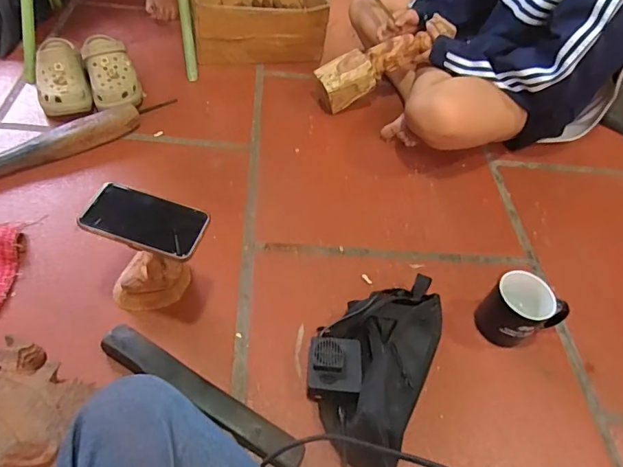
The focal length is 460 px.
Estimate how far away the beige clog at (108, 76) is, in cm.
98.1
